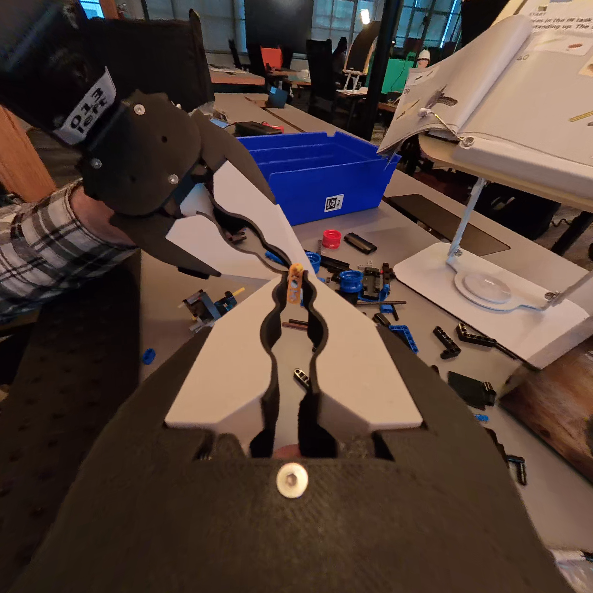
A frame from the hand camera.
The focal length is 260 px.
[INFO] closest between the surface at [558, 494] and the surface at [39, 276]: The surface at [558, 494].
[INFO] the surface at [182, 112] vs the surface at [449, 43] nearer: The surface at [182, 112].
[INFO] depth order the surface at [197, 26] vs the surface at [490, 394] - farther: The surface at [197, 26].
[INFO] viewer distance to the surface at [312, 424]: 22.9 cm.
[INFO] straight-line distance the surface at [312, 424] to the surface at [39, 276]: 29.5 cm.
